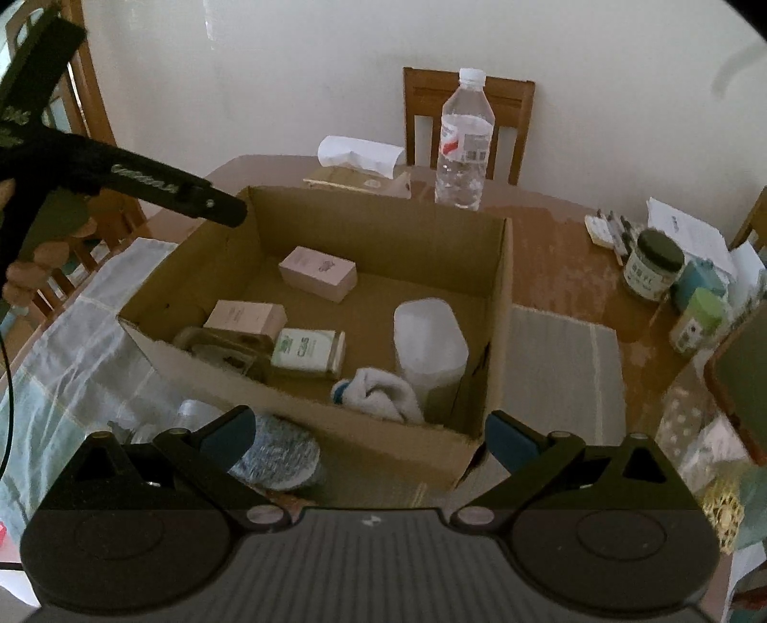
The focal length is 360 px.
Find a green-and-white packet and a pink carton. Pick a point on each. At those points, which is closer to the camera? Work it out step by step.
Green-and-white packet: at (309, 349), depth ≈ 31.6 cm
Pink carton: at (318, 272), depth ≈ 37.1 cm
Compare the depths: 31.6 < 37.1
Closer: green-and-white packet
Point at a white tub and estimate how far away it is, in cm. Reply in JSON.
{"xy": [429, 344], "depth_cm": 23.9}
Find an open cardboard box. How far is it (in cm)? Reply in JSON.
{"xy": [374, 205], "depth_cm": 33.5}
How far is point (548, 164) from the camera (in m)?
0.94
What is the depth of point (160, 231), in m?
0.53
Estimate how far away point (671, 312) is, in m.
0.35
